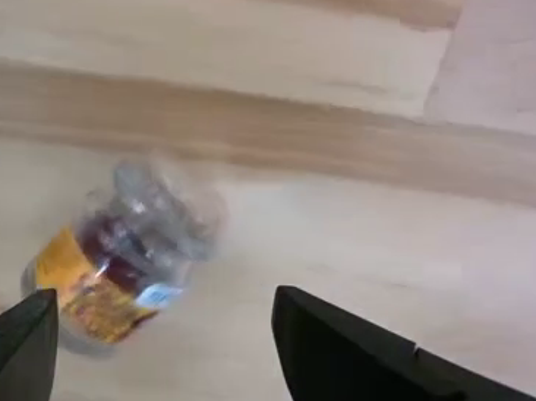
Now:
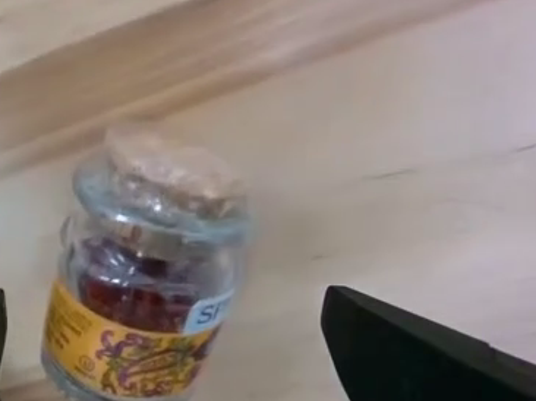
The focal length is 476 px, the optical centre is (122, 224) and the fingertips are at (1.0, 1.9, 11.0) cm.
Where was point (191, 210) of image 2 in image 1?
[183, 222]
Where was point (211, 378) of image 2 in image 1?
[132, 348]
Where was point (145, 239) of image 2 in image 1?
[145, 228]
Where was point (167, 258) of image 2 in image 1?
[151, 247]
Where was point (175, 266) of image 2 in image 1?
[153, 255]
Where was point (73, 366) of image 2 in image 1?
[49, 288]
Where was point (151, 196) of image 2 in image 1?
[163, 202]
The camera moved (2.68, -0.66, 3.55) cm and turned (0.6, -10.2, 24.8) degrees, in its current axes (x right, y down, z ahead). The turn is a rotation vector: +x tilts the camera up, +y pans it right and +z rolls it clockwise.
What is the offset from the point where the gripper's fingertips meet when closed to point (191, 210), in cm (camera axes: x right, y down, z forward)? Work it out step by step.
Same point in image 1: (183, 222)
Lens distortion: small
Without the rotation = (183, 222) rotated by (-0.6, 10.2, -24.8) degrees = (264, 182)
Shift in x = 264 - 191 = 73 px
Pixels from centre = 264 - 122 = 142 px
Depth = (focal length * move right - pixels from centre * move ahead) / shift = (476 * 2.68 - 142 * 3.55) / 73 = (1275.68 - 504.1) / 73 = 771.58 / 73 = 10.6 cm
Right of the camera = (x - centre x) * depth / focal length = (191 - 122) * 10.6 / 476 = 1.5 cm
Down from the camera = (y - centre y) * depth / focal length = (210 - 224) * 10.6 / 476 = -0.3 cm
Offset = (right, down, depth) - fingertips = (1.5, -0.3, 10.6) - (1.0, 1.9, 11.0) = (0.5, -2.2, -0.4) cm
Is that point where the fingertips would close? no
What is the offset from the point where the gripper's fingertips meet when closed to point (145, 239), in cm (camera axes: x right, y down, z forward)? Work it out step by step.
Same point in image 1: (145, 228)
Lens distortion: small
Without the rotation = (145, 228) rotated by (-0.6, 10.2, -24.8) degrees = (230, 204)
Shift in x = 230 - 145 = 85 px
Pixels from centre = 230 - 122 = 108 px
Depth = (focal length * move right - pixels from centre * move ahead) / shift = (476 * 2.68 - 108 * 3.55) / 85 = (1275.68 - 383.4) / 85 = 892.28 / 85 = 10.5 cm
Right of the camera = (x - centre x) * depth / focal length = (145 - 122) * 10.5 / 476 = 0.5 cm
Down from the camera = (y - centre y) * depth / focal length = (239 - 224) * 10.5 / 476 = 0.3 cm
Offset = (right, down, depth) - fingertips = (0.5, 0.3, 10.5) - (1.0, 1.9, 11.0) = (-0.5, -1.6, -0.5) cm
Is that point where the fingertips would close? maybe
